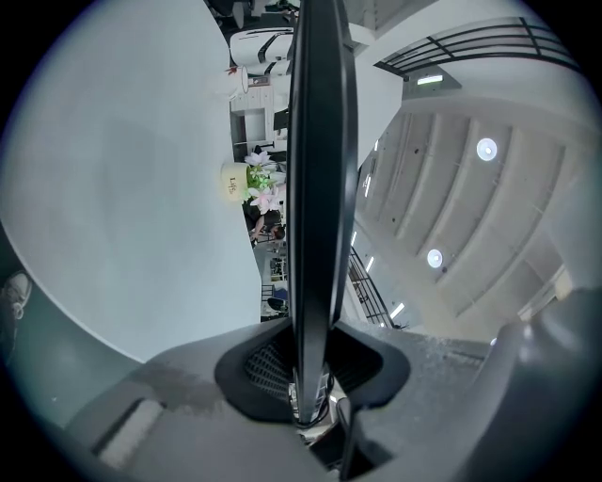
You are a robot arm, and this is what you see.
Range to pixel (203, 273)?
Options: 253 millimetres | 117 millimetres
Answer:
253 millimetres
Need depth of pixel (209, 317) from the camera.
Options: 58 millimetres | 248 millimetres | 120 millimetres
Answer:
248 millimetres
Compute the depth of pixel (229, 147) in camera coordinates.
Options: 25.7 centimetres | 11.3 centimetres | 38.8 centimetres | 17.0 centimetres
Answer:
38.8 centimetres
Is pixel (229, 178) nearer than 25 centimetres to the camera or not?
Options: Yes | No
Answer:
No
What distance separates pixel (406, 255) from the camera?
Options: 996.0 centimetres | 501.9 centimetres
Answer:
501.9 centimetres
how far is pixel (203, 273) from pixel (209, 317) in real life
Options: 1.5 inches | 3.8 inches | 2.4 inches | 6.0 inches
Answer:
3.8 inches
